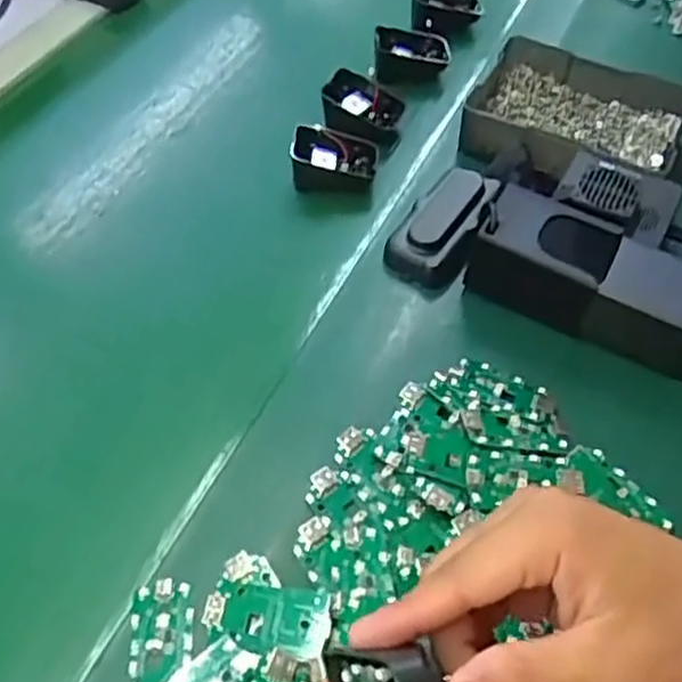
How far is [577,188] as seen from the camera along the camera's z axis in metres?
0.50

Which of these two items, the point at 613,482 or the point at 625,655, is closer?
the point at 625,655

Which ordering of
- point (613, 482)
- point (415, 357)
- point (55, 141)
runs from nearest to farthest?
point (613, 482) → point (415, 357) → point (55, 141)

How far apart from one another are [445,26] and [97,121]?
0.39 meters

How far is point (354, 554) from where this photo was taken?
401 mm

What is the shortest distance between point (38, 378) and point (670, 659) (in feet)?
1.85

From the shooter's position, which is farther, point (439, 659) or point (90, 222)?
point (90, 222)

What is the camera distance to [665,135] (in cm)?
58.2

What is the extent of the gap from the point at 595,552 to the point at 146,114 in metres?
0.55

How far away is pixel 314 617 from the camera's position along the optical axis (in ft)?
1.27

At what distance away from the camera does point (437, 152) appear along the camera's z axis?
59.1 cm

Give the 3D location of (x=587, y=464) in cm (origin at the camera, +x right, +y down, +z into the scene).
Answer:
(14.3, 7.0, 43.9)

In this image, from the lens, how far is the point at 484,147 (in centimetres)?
57.3

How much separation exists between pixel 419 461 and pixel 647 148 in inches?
13.21

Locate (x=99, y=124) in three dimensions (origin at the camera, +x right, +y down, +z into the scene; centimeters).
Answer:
(-26.8, -24.0, 79.4)

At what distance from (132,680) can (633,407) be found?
1.056ft

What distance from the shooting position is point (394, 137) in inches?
24.14

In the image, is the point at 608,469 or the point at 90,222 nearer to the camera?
the point at 608,469

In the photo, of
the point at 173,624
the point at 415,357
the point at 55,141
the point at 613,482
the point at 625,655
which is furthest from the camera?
the point at 55,141

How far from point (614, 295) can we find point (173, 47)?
1.922ft

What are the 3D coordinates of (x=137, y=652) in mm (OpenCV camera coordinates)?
(-102, 153, 386)

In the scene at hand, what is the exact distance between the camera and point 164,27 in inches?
31.29

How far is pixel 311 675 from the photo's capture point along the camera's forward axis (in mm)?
368
